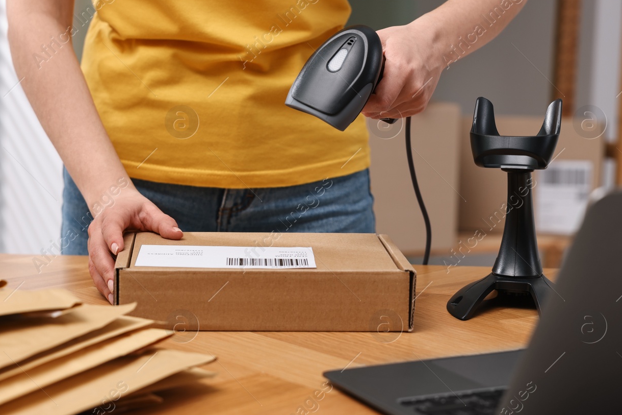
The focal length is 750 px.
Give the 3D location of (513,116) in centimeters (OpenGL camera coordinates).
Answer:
(61, 27, -229)

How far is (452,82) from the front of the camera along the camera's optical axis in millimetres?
2552

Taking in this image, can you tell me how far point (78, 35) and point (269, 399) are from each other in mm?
2049

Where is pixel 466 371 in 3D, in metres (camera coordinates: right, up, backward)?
(0.11, -0.12, -0.55)

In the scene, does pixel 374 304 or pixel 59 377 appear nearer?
pixel 59 377

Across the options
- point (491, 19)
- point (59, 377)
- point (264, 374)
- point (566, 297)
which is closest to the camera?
point (566, 297)

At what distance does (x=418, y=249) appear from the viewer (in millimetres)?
2051

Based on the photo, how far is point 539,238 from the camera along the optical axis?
6.97ft

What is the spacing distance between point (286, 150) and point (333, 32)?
0.62 feet

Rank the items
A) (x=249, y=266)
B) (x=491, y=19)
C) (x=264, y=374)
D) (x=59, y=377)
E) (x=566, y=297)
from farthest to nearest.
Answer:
1. (x=491, y=19)
2. (x=249, y=266)
3. (x=264, y=374)
4. (x=59, y=377)
5. (x=566, y=297)

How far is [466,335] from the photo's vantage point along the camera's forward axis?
680 millimetres

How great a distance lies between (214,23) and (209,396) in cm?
58

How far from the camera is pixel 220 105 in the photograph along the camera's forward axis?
968 mm

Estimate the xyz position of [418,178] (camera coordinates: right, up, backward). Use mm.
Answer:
(288, 77, -2020)

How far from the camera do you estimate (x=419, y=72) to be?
77 centimetres

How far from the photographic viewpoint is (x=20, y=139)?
225 centimetres

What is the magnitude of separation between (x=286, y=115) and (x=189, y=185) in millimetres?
158

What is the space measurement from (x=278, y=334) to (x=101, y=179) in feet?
1.09

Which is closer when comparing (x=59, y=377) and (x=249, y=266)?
(x=59, y=377)

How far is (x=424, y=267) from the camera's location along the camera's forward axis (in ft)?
3.13

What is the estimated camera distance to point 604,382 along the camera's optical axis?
1.32ft

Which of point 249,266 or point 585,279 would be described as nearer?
point 585,279

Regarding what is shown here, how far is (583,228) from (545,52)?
2.26m
